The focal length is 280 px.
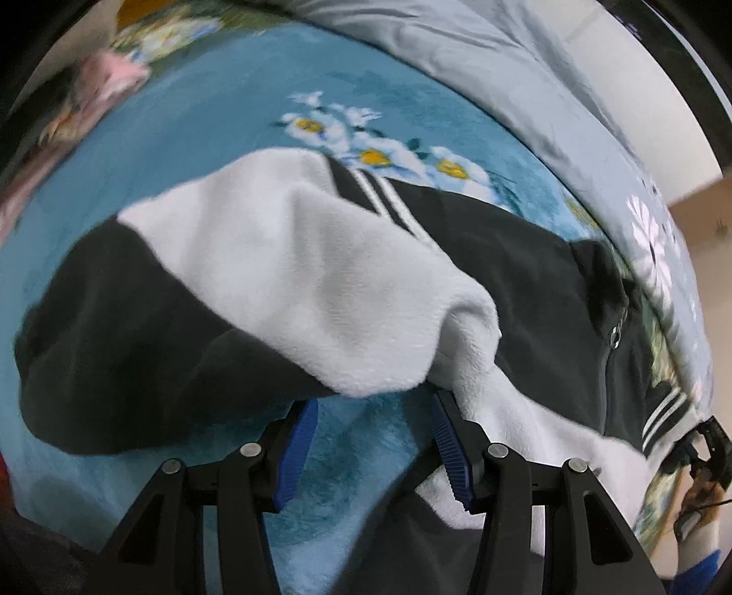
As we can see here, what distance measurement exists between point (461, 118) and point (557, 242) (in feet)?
0.588

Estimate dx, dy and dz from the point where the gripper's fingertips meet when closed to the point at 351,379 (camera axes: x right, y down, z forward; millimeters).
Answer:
(-6, -15, -36)

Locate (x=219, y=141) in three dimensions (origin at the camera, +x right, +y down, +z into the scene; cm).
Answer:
(-11.8, -14.1, 16.5)

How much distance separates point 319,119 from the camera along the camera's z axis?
0.642ft

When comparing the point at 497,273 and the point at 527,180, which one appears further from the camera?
the point at 527,180

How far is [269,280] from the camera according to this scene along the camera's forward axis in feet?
0.418

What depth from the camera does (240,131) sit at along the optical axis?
0.172 metres

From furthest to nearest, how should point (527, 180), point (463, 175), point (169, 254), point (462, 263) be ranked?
point (527, 180)
point (463, 175)
point (462, 263)
point (169, 254)

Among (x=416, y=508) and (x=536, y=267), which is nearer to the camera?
(x=416, y=508)

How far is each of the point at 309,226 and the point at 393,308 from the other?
61 mm

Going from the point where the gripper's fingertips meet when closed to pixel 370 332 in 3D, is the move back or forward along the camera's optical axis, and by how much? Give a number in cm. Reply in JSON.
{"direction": "back", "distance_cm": 2.9}

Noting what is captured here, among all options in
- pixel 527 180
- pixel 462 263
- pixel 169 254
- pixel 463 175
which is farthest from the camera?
pixel 527 180

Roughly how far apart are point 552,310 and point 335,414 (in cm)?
17.8

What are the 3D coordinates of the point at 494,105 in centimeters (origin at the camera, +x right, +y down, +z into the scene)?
(16.3, -28.1, 26.0)

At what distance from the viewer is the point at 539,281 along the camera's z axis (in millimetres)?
187

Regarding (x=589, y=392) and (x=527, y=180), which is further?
(x=527, y=180)

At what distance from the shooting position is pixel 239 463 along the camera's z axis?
0.068 m

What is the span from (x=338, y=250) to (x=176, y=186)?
0.142 meters

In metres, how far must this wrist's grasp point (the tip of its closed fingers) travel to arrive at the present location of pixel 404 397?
0.037

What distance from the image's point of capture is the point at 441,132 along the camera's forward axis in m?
0.231

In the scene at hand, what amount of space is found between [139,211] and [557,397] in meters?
0.306

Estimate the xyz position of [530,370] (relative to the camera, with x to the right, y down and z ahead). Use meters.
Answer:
(0.112, 0.035, 0.171)

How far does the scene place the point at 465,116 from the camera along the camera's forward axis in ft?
0.834

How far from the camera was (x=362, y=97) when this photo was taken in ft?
0.711

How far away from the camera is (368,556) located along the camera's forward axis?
124mm

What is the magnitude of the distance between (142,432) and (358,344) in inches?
5.07

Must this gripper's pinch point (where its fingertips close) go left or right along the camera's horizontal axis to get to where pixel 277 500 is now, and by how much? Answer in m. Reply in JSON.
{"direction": "left", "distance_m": 0.025}
